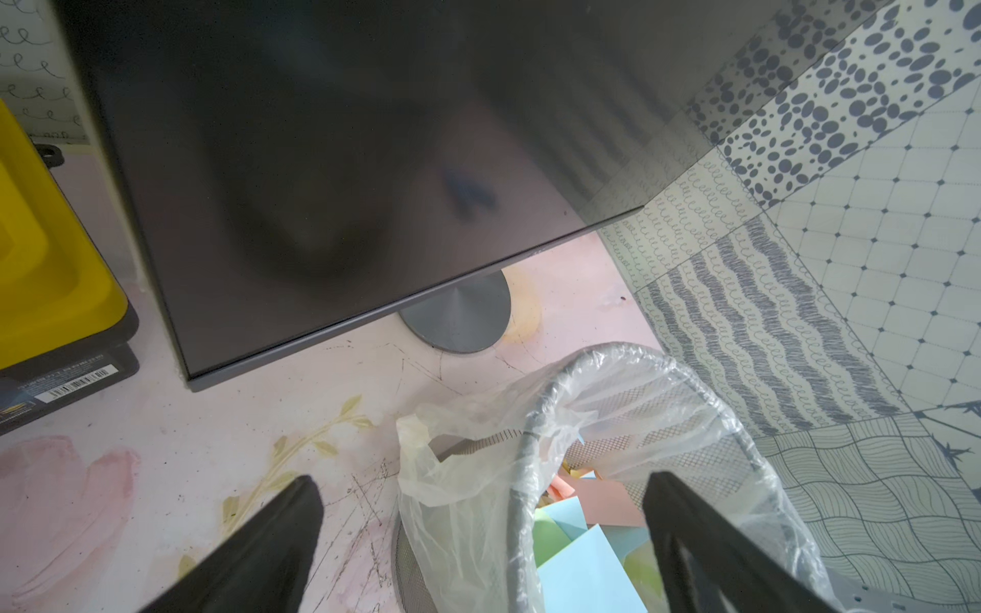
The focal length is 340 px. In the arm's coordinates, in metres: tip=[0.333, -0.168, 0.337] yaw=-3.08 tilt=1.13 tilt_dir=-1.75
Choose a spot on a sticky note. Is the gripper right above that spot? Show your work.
Sticky note: at (563, 512)
Going straight down, the gripper lands at: (338, 534)
Error right in the image ≈ 0.133 m
Error up in the image ≈ 0.009 m
Image right, in the arm's axes = (cos(yaw), sin(yaw)) = (cos(-3.08), sin(-3.08)) = (-0.998, -0.062)
Image up, in the arm's axes = (-sin(yaw), cos(yaw)) = (0.062, -0.998)
Move = error right × image right + error up × image up = 0.133 × (-0.998, -0.062) + 0.009 × (0.062, -0.998) = (-0.132, -0.017) m
New position = tip + move = (0.333, -0.168) + (-0.132, -0.017) = (0.201, -0.185) m
Distance to move = √((-0.132)² + (-0.017)²) = 0.133 m
Lined up (within 0.02 m)? 0.133 ≥ 0.02, so no
